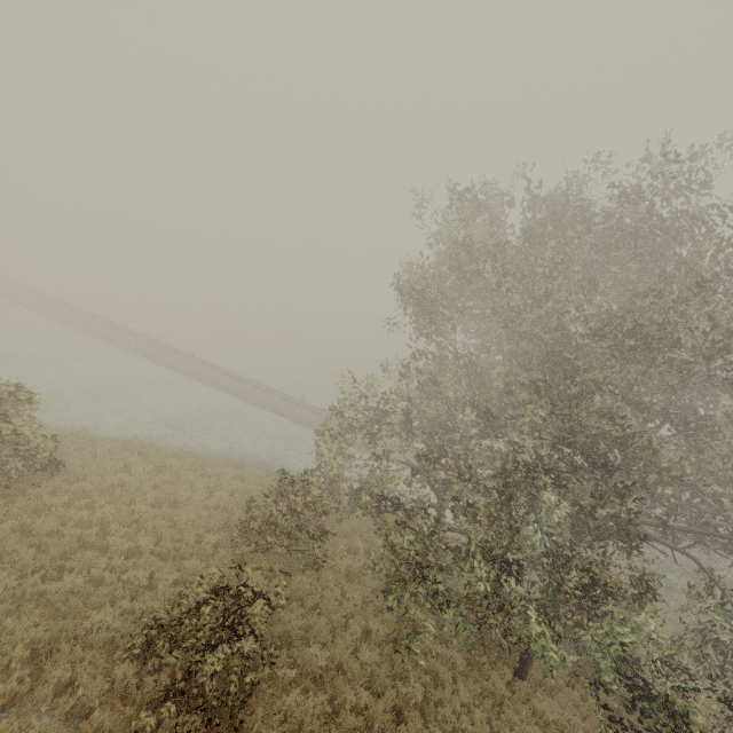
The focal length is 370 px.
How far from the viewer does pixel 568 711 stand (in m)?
10.8

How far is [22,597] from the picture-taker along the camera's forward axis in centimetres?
789

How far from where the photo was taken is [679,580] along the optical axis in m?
21.7

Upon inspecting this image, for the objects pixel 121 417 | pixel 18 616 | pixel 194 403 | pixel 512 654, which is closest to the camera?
pixel 18 616

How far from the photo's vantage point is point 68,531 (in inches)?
386

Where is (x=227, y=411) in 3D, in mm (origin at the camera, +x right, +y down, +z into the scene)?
(-10032, 3261, 26422)

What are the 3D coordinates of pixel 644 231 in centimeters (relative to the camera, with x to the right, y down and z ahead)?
(692, -335, 912)

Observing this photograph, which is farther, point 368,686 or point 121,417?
point 121,417

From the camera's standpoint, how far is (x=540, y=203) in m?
11.8

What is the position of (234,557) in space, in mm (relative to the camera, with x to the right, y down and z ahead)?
(-4018, 5793, 11133)

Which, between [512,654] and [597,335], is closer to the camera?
[597,335]

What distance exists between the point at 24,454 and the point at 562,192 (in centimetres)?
1647

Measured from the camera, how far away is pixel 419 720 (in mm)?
8680

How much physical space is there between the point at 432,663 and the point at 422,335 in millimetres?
10495

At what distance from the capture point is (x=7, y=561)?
8.36m

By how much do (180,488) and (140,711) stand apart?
759cm

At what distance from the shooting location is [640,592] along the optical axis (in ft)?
26.2

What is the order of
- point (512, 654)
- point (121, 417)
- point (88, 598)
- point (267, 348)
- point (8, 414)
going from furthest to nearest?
1. point (267, 348)
2. point (121, 417)
3. point (512, 654)
4. point (8, 414)
5. point (88, 598)

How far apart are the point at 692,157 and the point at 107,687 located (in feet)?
55.1

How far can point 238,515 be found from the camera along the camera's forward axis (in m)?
13.4

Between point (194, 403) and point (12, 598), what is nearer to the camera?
point (12, 598)

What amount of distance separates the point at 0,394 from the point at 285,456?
14.3 metres
